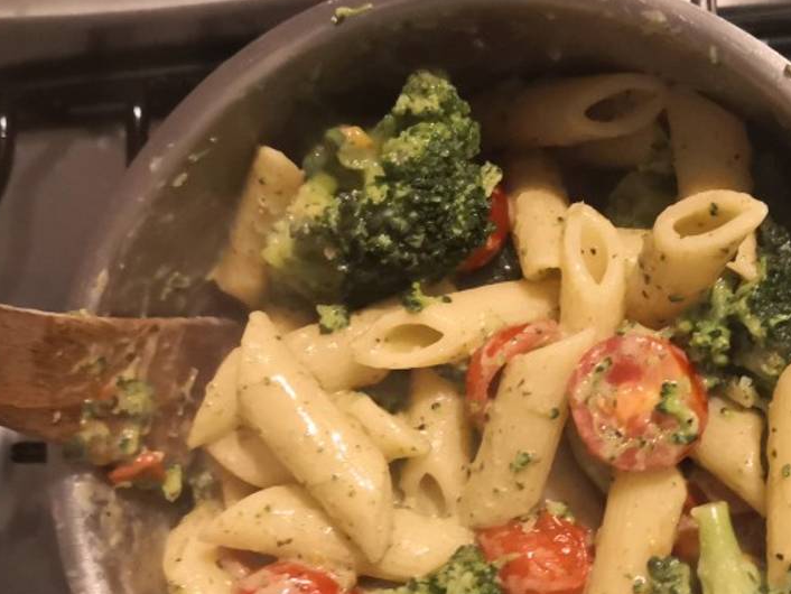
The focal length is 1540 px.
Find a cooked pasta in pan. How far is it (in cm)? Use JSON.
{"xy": [541, 462], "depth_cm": 33.0}
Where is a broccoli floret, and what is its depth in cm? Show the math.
Pixel: (387, 201)
Endpoints: (287, 296), (472, 119)
Span in pixels = √((472 - 287)² + (296 - 119)²) = 256 px
True span ≈ 5.5 cm
Distance from the camera = focal length × true span / span in pixels = 1540 × 5.5 / 256 = 33.1 cm
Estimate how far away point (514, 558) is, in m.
0.333
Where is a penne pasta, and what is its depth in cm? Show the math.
Pixel: (331, 544)
Endpoints: (212, 522), (467, 544)
Span in pixels = √((467 - 212)² + (544 - 522)²) = 256 px
True span ≈ 5.6 cm
Distance from the camera = focal length × true span / span in pixels = 1540 × 5.6 / 256 = 33.7 cm
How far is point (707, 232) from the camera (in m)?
0.316
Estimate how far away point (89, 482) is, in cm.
32.7
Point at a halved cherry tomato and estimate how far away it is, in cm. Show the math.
Pixel: (636, 402)
Endpoints: (588, 349), (687, 454)
Span in pixels = √((687 - 588)² + (454 - 349)²) = 144 px
True span ≈ 3.0 cm
Distance from the camera = focal length × true span / span in pixels = 1540 × 3.0 / 144 = 32.1 cm
